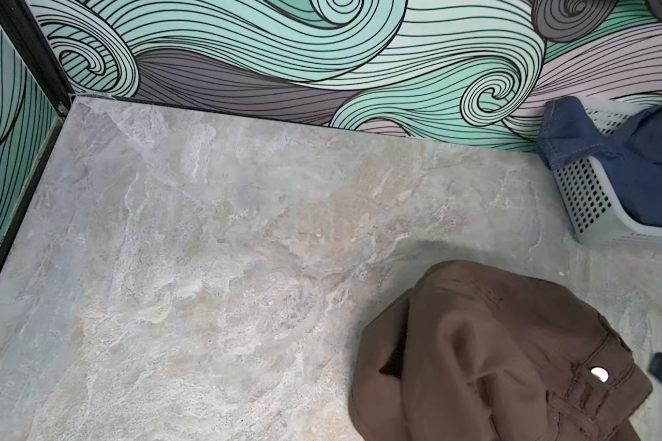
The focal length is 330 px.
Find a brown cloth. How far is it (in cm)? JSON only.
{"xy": [480, 352], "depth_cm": 31.1}
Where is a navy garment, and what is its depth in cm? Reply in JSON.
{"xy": [660, 157], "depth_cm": 58.6}
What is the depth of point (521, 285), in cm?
39.1
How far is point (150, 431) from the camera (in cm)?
35.2
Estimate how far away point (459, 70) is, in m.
0.54
